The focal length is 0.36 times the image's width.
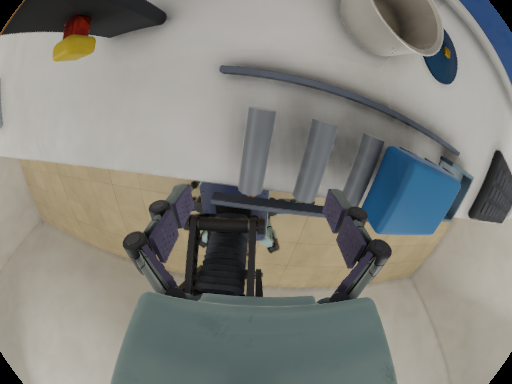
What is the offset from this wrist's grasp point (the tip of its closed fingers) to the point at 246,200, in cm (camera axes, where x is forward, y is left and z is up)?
(10.5, 1.5, -0.7)

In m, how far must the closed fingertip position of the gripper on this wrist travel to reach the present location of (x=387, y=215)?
0.13

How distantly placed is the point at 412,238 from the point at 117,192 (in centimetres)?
279.8

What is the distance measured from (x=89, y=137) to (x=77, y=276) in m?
2.21

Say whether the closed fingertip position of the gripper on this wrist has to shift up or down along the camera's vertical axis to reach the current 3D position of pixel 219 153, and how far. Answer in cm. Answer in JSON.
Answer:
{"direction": "up", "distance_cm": 5.4}

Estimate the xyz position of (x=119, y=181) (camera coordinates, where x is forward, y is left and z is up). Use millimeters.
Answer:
(1097, 1025, 79)

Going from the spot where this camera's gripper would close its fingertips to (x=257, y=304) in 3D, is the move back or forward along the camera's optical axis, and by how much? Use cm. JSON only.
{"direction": "back", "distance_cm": 9.1}

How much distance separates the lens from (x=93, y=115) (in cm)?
18.7

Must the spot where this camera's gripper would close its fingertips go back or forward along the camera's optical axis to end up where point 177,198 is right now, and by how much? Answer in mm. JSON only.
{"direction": "back", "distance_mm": 24}

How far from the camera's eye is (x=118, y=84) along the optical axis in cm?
16.9

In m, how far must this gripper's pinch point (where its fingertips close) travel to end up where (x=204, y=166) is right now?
0.12

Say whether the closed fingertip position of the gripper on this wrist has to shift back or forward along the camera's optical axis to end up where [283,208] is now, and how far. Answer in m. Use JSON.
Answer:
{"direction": "forward", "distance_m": 0.102}

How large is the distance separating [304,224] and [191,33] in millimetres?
1252

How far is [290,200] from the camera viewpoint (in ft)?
2.85

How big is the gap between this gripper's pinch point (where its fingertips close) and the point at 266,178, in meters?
0.10

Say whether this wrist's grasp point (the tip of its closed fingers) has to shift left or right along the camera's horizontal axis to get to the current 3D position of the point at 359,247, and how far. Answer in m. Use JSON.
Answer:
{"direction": "right", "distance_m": 0.054}

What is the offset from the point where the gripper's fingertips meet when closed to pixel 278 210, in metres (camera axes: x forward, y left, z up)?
(0.102, -0.028, -0.020)

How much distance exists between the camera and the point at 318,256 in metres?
1.44

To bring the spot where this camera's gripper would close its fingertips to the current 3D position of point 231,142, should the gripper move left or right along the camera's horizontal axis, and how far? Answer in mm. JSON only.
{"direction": "left", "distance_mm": 33}

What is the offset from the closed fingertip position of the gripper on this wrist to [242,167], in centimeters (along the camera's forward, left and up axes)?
(4.5, 1.6, 3.0)
